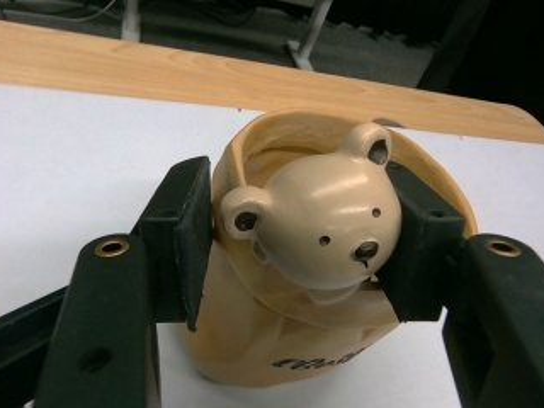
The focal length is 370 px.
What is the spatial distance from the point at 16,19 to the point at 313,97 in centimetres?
149.2

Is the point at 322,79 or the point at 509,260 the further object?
the point at 322,79

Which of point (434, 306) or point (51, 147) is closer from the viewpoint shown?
point (434, 306)

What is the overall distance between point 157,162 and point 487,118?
0.37 metres

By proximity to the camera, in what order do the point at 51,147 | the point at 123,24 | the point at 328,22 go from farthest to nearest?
the point at 328,22
the point at 123,24
the point at 51,147

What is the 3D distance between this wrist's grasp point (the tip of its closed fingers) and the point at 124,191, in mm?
100

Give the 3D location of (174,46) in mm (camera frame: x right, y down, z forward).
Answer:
(-392, -629, 1460)

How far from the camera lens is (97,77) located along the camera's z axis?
0.25 meters

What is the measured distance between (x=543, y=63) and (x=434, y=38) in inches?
60.67

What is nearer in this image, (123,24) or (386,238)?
(386,238)

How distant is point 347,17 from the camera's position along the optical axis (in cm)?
207.2

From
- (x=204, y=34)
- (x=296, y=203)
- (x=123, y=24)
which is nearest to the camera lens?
(x=296, y=203)

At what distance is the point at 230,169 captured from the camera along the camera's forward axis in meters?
0.09

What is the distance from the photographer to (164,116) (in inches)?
8.51

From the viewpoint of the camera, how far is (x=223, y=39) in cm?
161.5

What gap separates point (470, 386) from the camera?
0.07 m

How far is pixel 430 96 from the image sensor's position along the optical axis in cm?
39.7

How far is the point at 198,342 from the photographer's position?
0.12m

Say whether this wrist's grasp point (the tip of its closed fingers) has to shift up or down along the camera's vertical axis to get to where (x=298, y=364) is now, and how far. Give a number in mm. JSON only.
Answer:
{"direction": "down", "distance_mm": 47}

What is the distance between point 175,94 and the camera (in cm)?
26.4

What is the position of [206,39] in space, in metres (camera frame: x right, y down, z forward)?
(-0.281, -0.703, 1.571)

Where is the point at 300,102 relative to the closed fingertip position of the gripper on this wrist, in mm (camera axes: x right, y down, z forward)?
(17, -86, 194)

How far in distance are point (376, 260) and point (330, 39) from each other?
2087 mm

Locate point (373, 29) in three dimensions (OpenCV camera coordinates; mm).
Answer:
(585, -1011, 2154)

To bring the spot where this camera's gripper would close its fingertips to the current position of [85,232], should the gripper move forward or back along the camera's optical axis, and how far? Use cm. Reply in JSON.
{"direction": "forward", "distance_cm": 4.4}

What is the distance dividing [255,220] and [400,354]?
13.3 cm

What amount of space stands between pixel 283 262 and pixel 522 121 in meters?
0.47
